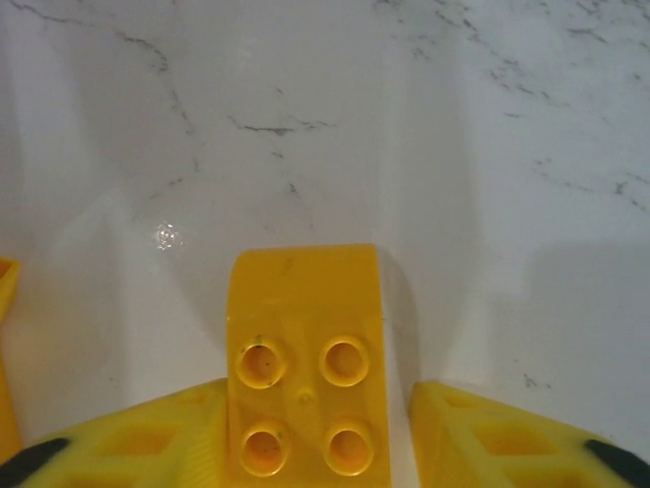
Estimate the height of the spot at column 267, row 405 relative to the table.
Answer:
2.1 cm
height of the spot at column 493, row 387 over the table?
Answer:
0.0 cm
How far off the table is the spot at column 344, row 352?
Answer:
2.0 cm
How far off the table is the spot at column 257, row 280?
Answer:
1.6 cm
